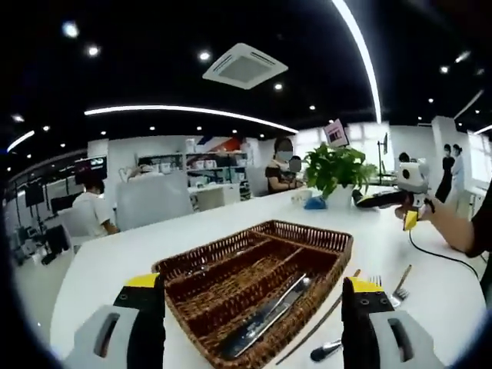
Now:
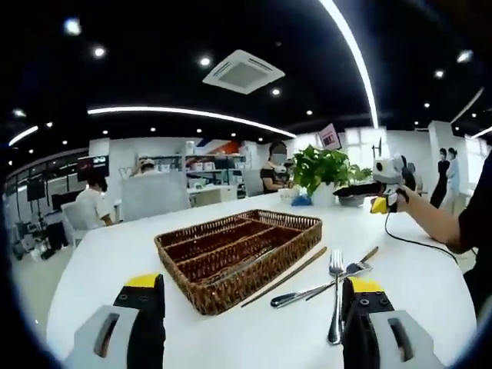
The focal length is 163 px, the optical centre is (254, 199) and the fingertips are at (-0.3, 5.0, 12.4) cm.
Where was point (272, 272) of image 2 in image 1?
[309, 314]
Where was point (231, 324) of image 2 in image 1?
out of view
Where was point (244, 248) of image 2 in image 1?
[268, 281]
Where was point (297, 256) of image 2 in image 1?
[332, 286]
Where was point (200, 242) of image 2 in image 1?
[210, 273]
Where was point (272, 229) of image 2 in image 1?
[299, 251]
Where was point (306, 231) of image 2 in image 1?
[341, 254]
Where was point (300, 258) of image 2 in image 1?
[334, 286]
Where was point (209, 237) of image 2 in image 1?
[221, 265]
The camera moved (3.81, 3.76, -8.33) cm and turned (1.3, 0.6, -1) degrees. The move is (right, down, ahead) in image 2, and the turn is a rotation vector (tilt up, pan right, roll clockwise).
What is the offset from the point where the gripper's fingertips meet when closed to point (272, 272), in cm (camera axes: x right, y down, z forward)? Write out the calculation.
In image 1: (309, 314)
Lens distortion: too large to triangulate
Estimated depth ≈ 24.2 cm
Right of the camera ≈ 2.8 cm
Down from the camera ≈ 11.7 cm
Offset = (right, down, depth) − fingertips = (2.8, 11.7, 24.2) − (-0.3, 5.0, 12.4) = (3.1, 6.7, 11.8) cm
Would closing now pinch that exact spot? no
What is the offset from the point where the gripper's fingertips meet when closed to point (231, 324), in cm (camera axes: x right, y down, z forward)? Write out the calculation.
In image 1: out of view, so can't triangulate
Estimated depth ≈ 15.0 cm
Right of the camera ≈ -2.8 cm
Down from the camera ≈ 14.9 cm
Offset = (right, down, depth) − fingertips = (-2.8, 14.9, 15.0) − (-0.3, 5.0, 12.4) = (-2.5, 9.9, 2.6) cm
Would closing now pinch that exact spot? no
